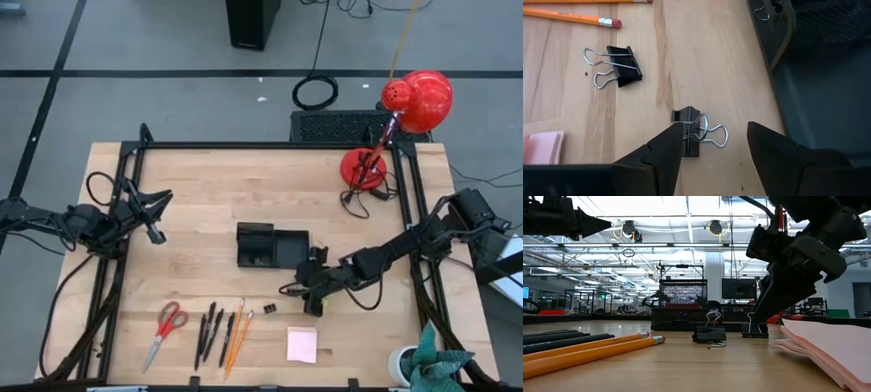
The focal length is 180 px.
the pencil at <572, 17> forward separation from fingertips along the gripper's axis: 9.5 cm
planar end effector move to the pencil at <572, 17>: Left 13.6 cm and up 7.0 cm
